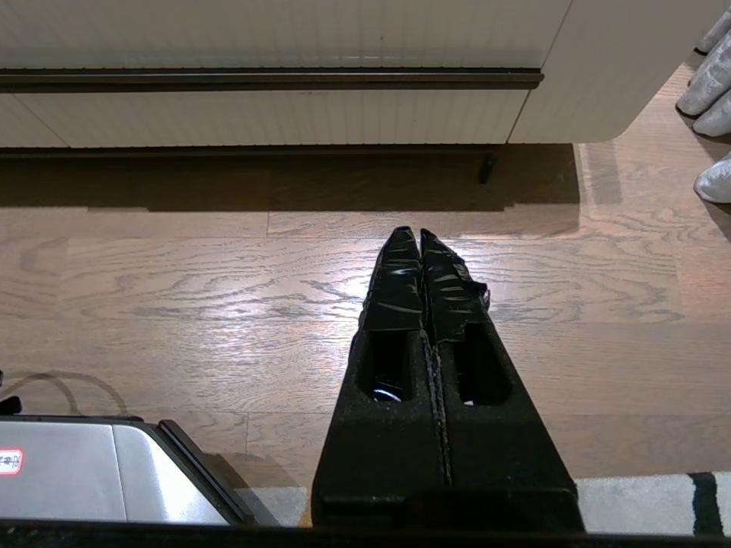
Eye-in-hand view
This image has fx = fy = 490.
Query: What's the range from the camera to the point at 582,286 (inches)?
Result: Roughly 28.6 inches.
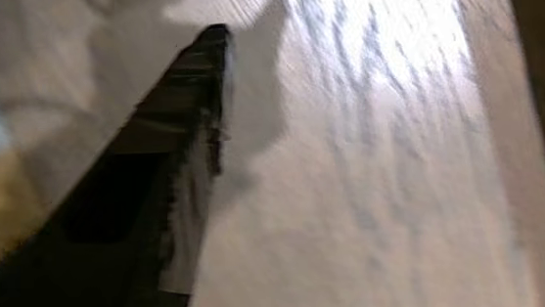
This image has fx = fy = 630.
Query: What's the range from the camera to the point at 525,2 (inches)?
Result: Roughly 18.7 inches.
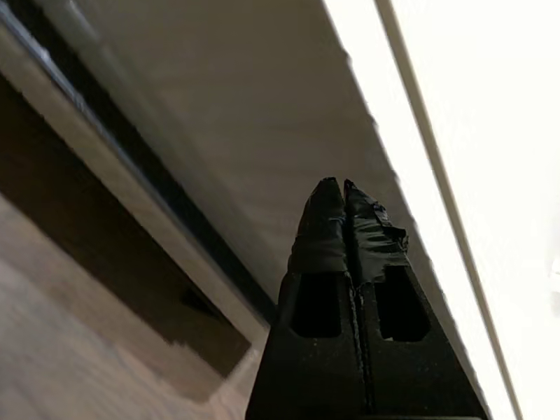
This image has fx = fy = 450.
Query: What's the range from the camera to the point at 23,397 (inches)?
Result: Roughly 18.7 inches.
